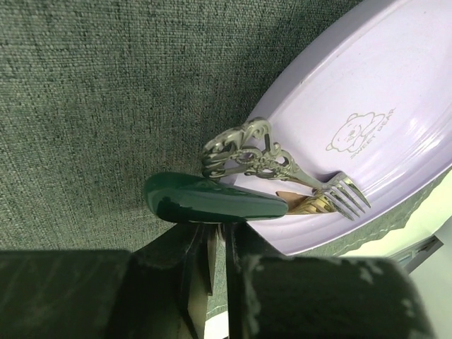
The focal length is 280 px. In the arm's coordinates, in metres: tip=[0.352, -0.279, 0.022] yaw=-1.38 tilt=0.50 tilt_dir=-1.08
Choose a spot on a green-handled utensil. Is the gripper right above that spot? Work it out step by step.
Green-handled utensil: pixel (212, 201)
Where the gripper would land: (214, 193)
Offset right in the image ≈ -0.017 m
Offset up in the image ≈ 0.040 m (measured in the arm's xy plane; from this camera angle, the point appears below the landing spot)
Image right, in the arm's axes = (cos(yaw), sin(yaw)) = (cos(-1.38), sin(-1.38)) = (0.190, -0.982)
Image up, in the arm's axes = (-sin(yaw), cos(yaw)) = (0.982, 0.190)
Move = offset right × image right + offset up × image up = -0.017 × (0.190, -0.982) + 0.040 × (0.982, 0.190) = (0.036, 0.024) m
Target = tip + move = (0.352, -0.279) + (0.036, 0.024) = (0.388, -0.255) m
Length of the move = √(0.036² + 0.024²) = 0.043 m
Lined up (within 0.02 m)? 0.043 ≥ 0.02, so no
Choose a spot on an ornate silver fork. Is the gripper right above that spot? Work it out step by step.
Ornate silver fork: pixel (282, 165)
Where the gripper would land: (214, 193)
Offset right in the image ≈ 0.030 m
Offset up in the image ≈ 0.022 m
Image right, in the arm's axes = (cos(yaw), sin(yaw)) = (cos(-1.38), sin(-1.38)) = (0.190, -0.982)
Image up, in the arm's axes = (-sin(yaw), cos(yaw)) = (0.982, 0.190)
Move = offset right × image right + offset up × image up = 0.030 × (0.190, -0.982) + 0.022 × (0.982, 0.190) = (0.027, -0.025) m
Target = tip + move = (0.352, -0.279) + (0.027, -0.025) = (0.379, -0.304) m
Length of the move = √(0.027² + (-0.025)²) = 0.037 m
Lined up (within 0.02 m)? 0.037 ≥ 0.02, so no
